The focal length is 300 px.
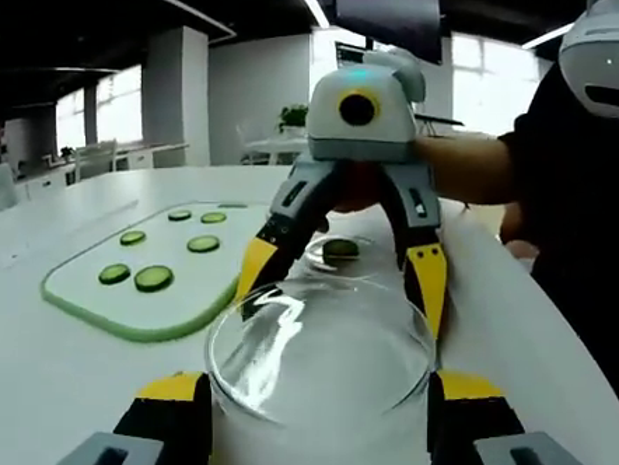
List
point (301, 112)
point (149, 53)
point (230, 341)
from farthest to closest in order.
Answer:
1. point (149, 53)
2. point (301, 112)
3. point (230, 341)

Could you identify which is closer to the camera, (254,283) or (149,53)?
(254,283)

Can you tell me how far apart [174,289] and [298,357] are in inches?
4.59

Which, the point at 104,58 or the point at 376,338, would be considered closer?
the point at 376,338

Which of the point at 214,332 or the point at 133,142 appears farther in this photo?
the point at 133,142

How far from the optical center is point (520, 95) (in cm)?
372.3

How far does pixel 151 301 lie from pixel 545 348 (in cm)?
26.3

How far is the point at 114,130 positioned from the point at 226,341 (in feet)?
19.88

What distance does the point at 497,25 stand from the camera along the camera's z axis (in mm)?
3102

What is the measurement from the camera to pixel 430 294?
14.7cm

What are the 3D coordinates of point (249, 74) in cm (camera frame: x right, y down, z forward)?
(-103.2, -268.1, 448.2)

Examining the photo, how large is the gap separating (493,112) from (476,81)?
1.938 feet

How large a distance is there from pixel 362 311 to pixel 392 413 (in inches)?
2.73

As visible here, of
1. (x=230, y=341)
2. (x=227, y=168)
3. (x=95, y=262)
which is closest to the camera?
(x=230, y=341)

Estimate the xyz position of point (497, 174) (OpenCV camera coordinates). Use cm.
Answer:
(22.8, -7.0, 30.2)

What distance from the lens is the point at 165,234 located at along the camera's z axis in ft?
1.02

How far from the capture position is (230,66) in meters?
4.49

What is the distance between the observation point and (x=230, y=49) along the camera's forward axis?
4.40 m

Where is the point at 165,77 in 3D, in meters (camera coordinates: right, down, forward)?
(-2.181, -2.320, 3.648)

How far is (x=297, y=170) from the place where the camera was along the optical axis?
22.0 cm

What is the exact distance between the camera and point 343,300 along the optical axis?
171 mm

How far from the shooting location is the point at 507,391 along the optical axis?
0.356ft

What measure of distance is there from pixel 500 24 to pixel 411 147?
515.9 cm
